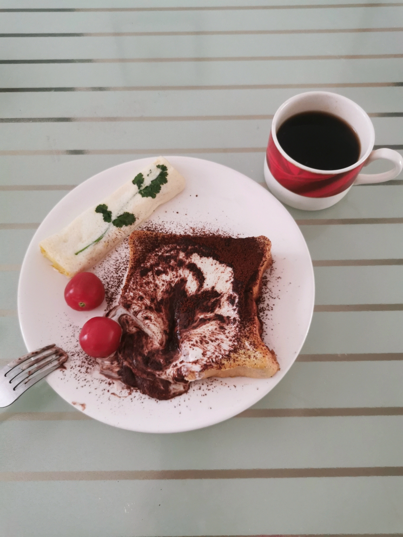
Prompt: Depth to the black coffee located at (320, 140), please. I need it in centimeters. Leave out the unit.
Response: 39.8

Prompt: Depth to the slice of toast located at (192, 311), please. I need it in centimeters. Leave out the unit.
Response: 37.7

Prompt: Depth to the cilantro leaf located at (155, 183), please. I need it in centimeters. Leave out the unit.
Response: 39.6

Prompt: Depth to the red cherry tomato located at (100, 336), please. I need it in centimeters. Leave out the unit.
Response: 35.3

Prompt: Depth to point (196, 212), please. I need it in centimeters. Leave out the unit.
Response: 41.0

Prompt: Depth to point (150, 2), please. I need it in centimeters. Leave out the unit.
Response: 52.0

